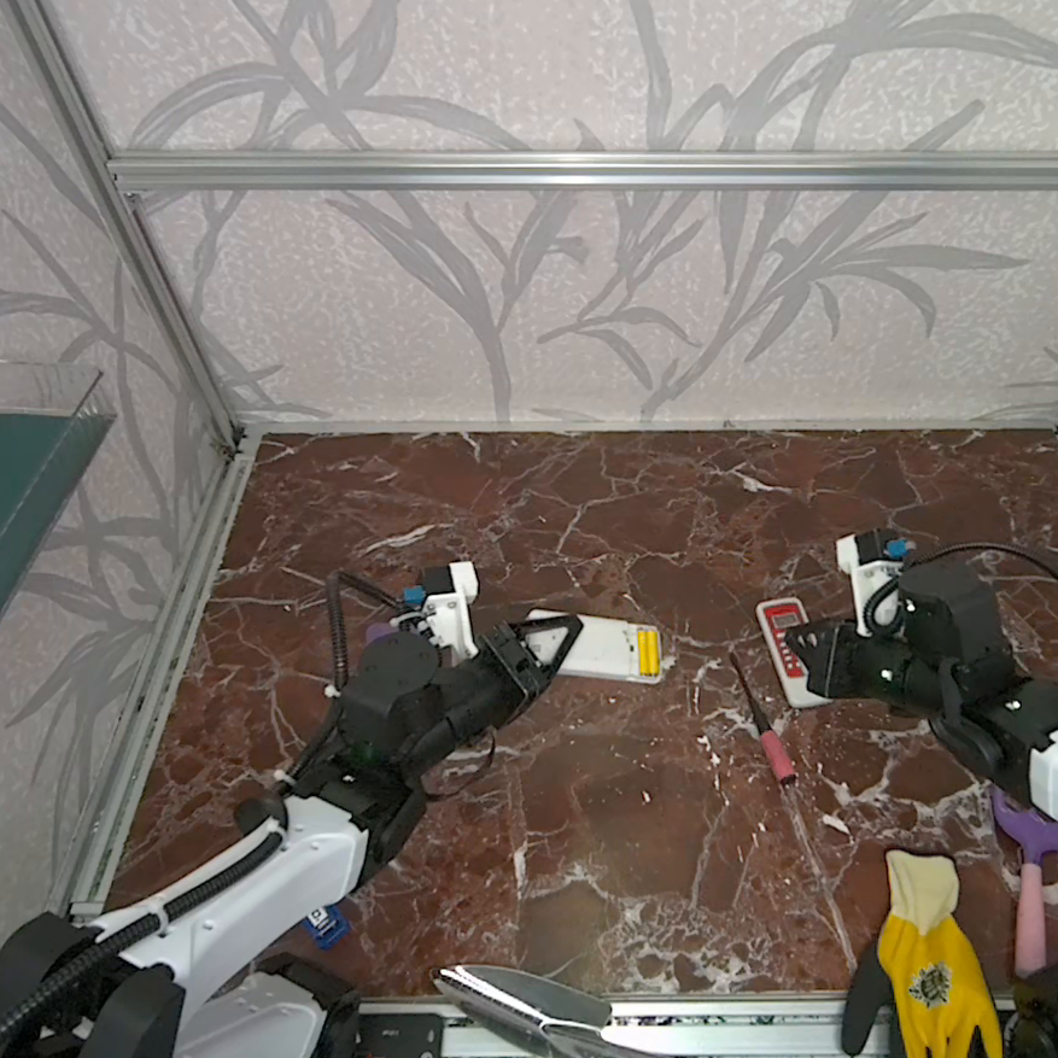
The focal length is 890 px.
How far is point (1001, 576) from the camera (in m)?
1.094
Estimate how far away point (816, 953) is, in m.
0.816
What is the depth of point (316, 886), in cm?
57.6
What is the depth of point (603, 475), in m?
1.200
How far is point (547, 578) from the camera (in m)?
1.093
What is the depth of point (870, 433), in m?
1.256
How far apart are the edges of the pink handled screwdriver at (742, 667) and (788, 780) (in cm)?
13.6
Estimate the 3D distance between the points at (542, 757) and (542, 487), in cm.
38.1
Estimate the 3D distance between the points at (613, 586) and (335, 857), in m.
0.547
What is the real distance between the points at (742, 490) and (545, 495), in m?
0.262
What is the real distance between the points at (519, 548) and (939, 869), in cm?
59.0
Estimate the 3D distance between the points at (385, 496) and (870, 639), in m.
0.683
